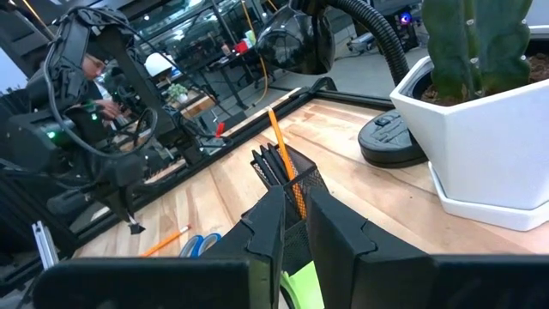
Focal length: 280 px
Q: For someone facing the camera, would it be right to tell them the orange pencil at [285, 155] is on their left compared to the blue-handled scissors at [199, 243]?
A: yes
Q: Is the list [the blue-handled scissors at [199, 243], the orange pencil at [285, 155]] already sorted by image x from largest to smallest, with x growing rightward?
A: no
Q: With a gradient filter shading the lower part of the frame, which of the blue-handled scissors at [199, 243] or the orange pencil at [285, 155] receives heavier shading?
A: the blue-handled scissors
